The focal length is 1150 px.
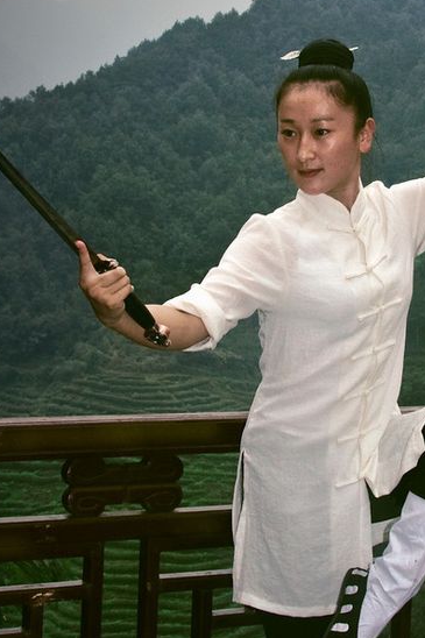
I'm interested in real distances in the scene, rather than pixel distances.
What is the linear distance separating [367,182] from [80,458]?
67 cm

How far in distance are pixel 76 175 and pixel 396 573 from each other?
735 cm

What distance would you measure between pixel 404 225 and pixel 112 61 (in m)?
7.06

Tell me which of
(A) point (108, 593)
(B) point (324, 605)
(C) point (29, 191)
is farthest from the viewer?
(A) point (108, 593)

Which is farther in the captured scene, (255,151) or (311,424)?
(255,151)

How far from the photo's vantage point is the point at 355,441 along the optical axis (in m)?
1.77

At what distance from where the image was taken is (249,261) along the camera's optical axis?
1727mm

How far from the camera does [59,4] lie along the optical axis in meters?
7.02

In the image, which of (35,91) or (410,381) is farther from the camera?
(410,381)

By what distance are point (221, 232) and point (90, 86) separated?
1478 mm

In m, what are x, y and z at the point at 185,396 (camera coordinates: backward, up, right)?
(-8.44, -0.57, -0.20)

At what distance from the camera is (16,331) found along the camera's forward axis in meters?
8.26

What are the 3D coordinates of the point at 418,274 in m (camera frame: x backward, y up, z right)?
(-9.49, 0.37, 1.70)

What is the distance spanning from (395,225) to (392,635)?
2.52ft

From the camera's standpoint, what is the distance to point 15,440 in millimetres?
1777

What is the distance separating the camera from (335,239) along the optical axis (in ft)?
5.94

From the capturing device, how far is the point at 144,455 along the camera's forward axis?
6.26 feet

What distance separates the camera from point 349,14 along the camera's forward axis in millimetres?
9674

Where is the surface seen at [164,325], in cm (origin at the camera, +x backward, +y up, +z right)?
(-158, -1, -7)

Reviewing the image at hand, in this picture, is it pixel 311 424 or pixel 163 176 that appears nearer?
pixel 311 424

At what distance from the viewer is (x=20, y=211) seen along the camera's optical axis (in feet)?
27.6

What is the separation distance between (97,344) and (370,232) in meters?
6.92

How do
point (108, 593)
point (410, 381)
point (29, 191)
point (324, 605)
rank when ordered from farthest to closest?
point (410, 381) → point (108, 593) → point (324, 605) → point (29, 191)
